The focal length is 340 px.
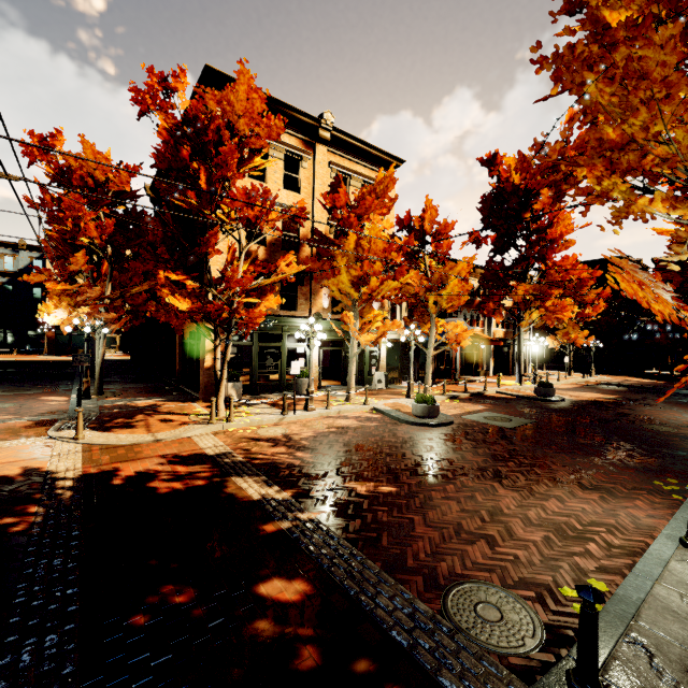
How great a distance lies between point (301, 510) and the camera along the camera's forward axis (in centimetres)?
598

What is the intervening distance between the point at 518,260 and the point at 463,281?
410 inches

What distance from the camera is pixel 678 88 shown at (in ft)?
9.39

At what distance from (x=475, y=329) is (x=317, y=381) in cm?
1741

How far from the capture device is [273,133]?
1040 cm

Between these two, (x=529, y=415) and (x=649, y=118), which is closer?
(x=649, y=118)

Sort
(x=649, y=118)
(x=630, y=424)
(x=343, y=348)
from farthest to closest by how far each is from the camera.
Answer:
(x=343, y=348)
(x=630, y=424)
(x=649, y=118)

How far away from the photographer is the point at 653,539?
212 inches

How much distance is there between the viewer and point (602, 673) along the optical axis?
3.00 metres

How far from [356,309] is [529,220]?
16.7 m

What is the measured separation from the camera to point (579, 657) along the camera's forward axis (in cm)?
281

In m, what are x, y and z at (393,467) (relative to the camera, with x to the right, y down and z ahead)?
(1.19, 2.92, 8.16)

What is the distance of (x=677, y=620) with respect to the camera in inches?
142

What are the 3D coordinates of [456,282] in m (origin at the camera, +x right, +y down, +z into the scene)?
(5.74, -3.16, 17.56)

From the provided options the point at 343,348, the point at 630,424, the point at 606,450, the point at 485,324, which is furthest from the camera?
the point at 485,324

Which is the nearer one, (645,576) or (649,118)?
(649,118)

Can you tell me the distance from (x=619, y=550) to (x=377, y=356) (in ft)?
54.0

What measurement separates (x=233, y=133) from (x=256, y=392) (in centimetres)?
1058

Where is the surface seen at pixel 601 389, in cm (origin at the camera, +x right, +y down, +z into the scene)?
(1795, 319, 2398)

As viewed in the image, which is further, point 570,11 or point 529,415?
point 529,415

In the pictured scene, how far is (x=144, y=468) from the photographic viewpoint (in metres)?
7.65

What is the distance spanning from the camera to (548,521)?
5832 millimetres

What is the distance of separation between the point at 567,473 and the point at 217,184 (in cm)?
1319
